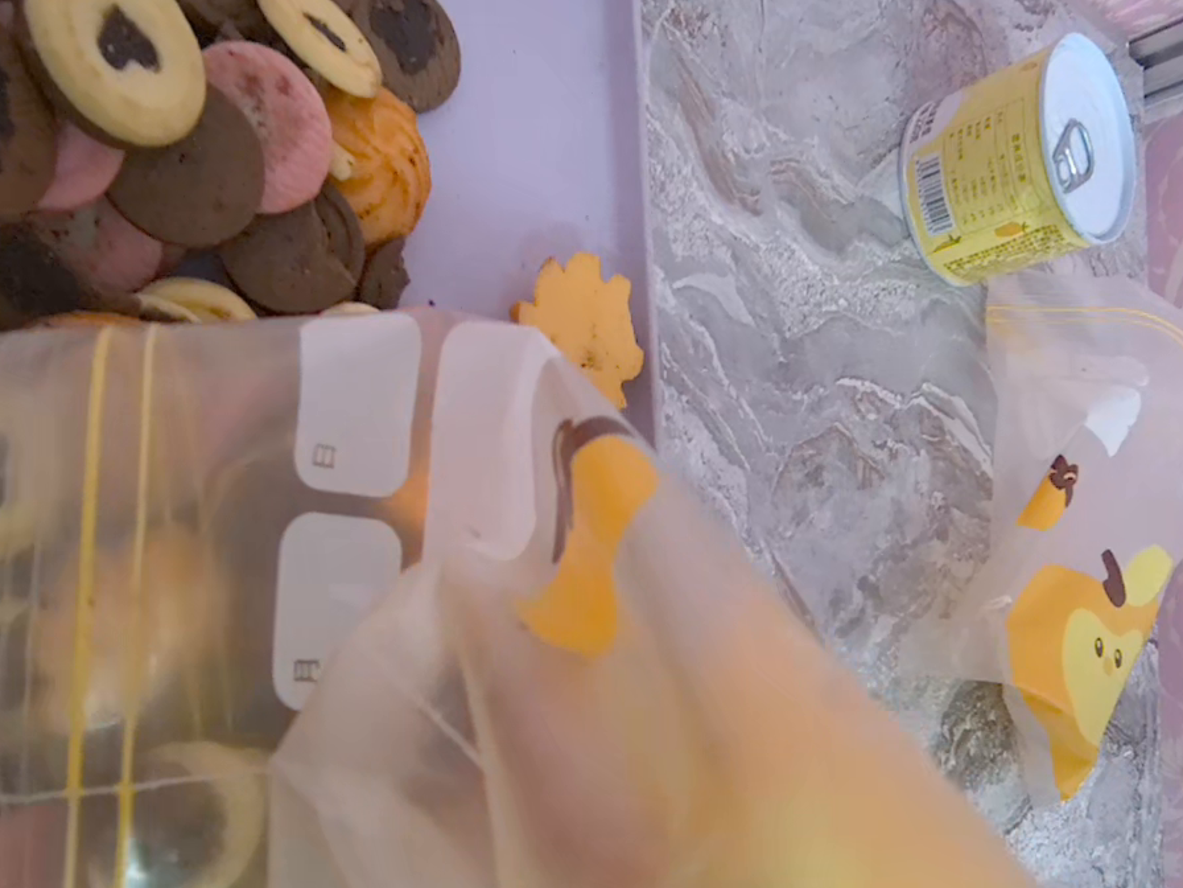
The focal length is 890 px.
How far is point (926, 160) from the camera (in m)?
0.364
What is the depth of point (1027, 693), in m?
0.342
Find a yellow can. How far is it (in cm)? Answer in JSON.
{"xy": [1015, 157], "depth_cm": 33.6}
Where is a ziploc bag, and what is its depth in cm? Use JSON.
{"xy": [1130, 405], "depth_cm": 36.3}
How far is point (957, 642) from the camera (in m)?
0.343
